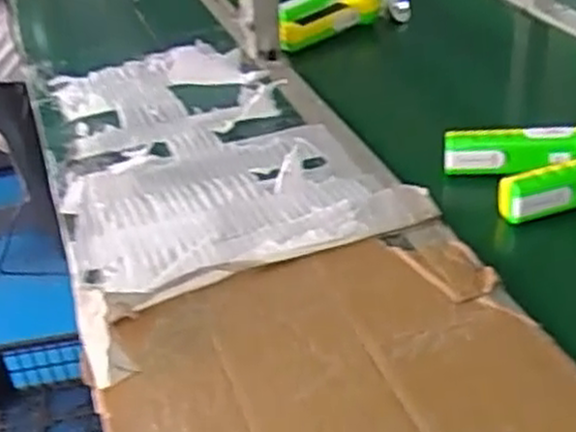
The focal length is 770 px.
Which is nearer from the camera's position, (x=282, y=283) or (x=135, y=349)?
(x=135, y=349)

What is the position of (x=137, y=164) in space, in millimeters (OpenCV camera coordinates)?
(-151, -49, 789)

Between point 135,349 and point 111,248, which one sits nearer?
point 135,349

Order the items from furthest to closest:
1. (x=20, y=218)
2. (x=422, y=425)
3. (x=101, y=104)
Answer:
(x=20, y=218), (x=101, y=104), (x=422, y=425)

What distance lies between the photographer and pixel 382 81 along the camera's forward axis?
3.537 ft

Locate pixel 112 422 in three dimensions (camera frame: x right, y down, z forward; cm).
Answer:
(-12.3, 14.5, 52.5)

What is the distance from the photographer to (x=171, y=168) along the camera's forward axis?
794mm

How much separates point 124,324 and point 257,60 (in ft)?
1.47

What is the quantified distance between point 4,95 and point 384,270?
0.99m

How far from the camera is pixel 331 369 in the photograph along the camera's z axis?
0.57 metres

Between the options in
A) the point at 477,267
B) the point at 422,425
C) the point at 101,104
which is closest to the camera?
the point at 422,425

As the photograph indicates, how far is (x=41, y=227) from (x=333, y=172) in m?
1.10

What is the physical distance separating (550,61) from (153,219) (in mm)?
591

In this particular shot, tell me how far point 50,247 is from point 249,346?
4.072ft

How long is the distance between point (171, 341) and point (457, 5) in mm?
697

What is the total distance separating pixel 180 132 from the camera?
85.0 centimetres

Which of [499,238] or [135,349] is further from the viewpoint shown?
[499,238]

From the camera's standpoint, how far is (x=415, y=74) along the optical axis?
1.08 m

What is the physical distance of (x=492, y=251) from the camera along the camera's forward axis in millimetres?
760

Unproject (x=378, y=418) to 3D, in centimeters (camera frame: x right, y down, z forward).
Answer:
(6.3, 14.2, 52.5)

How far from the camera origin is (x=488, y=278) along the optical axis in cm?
63.2

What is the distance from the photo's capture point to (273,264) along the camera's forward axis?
0.67 metres

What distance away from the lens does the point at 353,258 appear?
679mm
